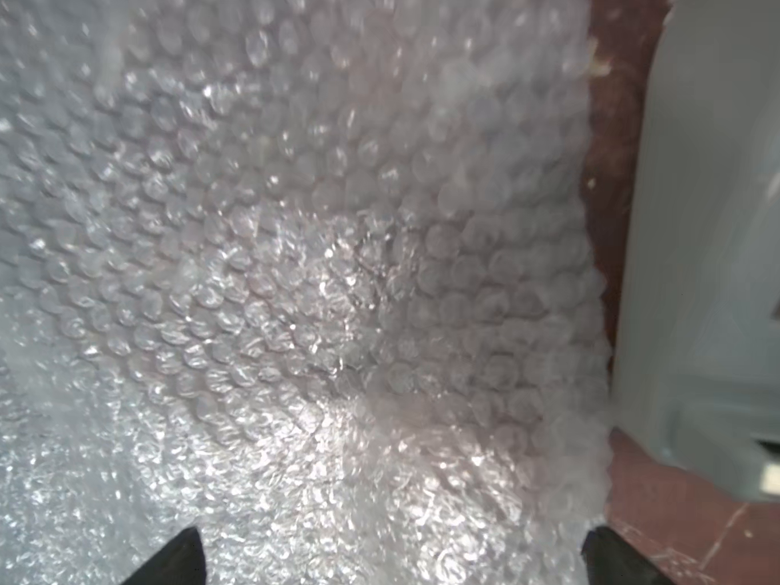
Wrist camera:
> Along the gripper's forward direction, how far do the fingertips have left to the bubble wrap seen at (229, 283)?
Looks like 0.067 m.
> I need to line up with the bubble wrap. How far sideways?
Just about 0.060 m to the left.
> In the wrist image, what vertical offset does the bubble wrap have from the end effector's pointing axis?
Looks like 0.039 m up.
